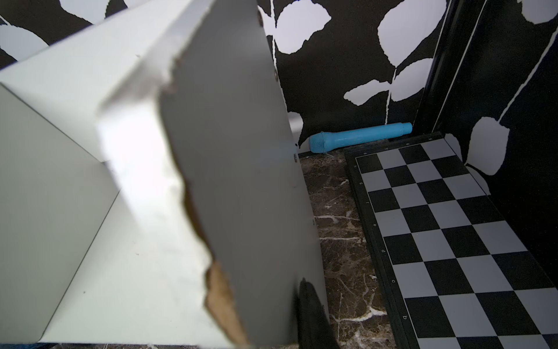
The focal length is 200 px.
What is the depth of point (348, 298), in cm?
30.9
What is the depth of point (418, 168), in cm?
34.9
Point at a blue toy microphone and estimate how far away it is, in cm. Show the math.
Location: (324, 142)
Opposite edges: (309, 144), (411, 126)
Apparent size = √((411 - 309)² + (144 - 126)²) = 104 px
Real size ≈ 23.7 cm
Depth = focal length · real size / apparent size = 200 · 23.7 / 104 = 45.6 cm
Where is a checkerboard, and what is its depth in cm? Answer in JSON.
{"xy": [471, 292], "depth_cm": 24.2}
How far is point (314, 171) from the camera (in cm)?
46.5
